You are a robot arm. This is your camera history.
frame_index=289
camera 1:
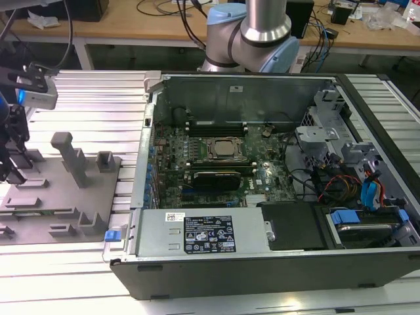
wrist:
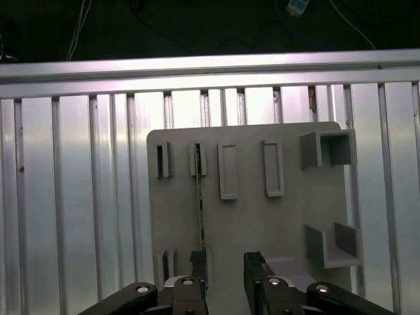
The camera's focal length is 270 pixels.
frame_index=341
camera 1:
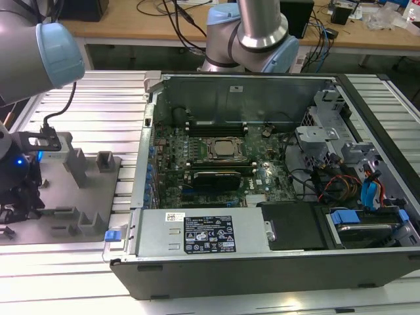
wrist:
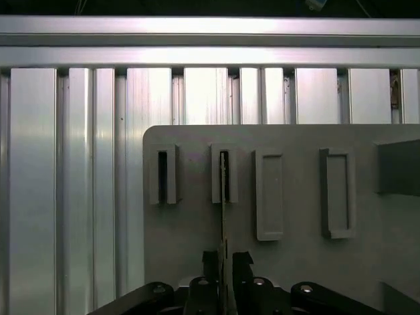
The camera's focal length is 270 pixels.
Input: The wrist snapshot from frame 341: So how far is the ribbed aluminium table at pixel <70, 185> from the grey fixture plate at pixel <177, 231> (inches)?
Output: 3.2
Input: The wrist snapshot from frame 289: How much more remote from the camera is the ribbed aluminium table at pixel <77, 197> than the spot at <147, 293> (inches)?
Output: 7.0
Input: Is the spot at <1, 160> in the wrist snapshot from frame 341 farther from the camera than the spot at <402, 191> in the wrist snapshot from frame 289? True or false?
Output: False
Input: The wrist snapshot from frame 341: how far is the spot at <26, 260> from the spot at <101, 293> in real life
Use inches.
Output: 2.2
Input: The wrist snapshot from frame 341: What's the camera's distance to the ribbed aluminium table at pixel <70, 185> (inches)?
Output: 7.2
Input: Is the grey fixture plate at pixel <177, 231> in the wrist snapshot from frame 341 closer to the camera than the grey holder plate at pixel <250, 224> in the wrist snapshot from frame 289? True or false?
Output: True
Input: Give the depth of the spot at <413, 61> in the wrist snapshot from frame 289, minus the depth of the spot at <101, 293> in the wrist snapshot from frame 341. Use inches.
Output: 4.7
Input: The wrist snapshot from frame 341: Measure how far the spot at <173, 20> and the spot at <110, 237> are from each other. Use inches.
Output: 6.2
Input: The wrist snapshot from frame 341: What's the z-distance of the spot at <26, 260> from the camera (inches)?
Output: 7.0
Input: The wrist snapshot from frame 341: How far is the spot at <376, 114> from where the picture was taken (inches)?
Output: 7.5
